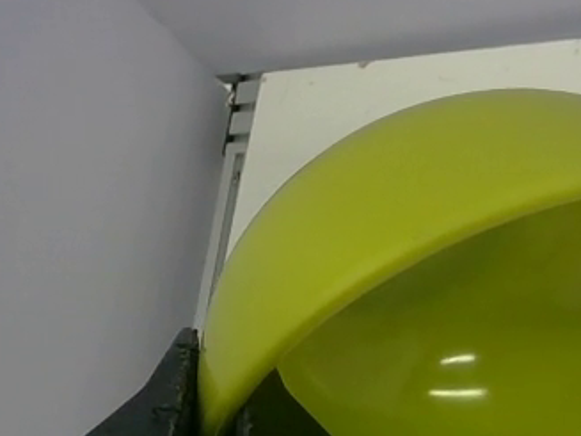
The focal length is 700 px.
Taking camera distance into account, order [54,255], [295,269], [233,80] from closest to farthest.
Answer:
[295,269], [54,255], [233,80]

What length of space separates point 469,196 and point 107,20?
1.521 ft

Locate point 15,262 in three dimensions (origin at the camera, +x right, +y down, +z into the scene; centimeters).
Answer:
(-17.1, 2.8, 42.1)

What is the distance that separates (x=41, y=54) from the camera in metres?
0.45

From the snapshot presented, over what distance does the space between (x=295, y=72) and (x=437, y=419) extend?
45.1 cm

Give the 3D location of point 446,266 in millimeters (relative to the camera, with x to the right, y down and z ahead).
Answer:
(35, 11, 159)

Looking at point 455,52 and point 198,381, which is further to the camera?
point 455,52

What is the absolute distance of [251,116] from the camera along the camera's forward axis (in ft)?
1.98

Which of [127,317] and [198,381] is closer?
[198,381]

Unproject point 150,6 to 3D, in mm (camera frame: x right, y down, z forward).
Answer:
(-109, -163, 542)

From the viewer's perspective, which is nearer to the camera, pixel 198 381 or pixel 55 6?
pixel 198 381

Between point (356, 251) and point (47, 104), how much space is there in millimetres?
408

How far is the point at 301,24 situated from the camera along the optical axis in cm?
53.7

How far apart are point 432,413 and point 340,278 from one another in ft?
0.30

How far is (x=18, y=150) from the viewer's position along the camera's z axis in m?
0.43

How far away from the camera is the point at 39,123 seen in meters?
0.44

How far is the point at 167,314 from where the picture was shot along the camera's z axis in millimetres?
549

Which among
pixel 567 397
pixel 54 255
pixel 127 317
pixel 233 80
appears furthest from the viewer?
pixel 233 80

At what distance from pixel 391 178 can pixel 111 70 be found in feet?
1.46

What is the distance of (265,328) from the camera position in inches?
3.58

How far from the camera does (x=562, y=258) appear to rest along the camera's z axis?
0.15 metres

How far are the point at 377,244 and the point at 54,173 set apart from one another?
40.5 cm

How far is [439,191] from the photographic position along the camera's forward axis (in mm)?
92
